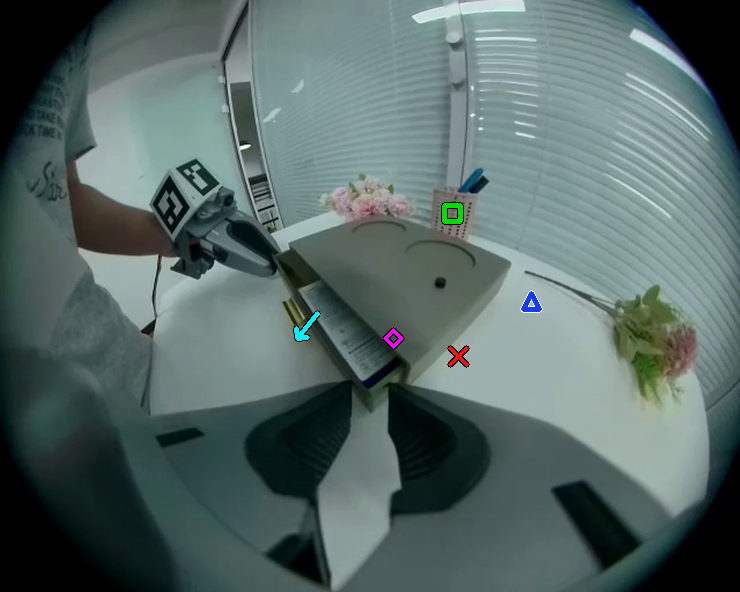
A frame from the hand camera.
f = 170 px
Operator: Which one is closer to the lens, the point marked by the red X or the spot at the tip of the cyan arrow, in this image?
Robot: The point marked by the red X
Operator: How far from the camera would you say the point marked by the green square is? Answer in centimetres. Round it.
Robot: 28 cm
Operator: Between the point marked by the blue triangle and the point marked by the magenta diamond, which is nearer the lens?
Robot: The point marked by the magenta diamond
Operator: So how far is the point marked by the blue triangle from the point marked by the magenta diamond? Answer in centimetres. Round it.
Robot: 22 cm
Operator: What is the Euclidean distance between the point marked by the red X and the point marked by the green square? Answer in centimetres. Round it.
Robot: 25 cm
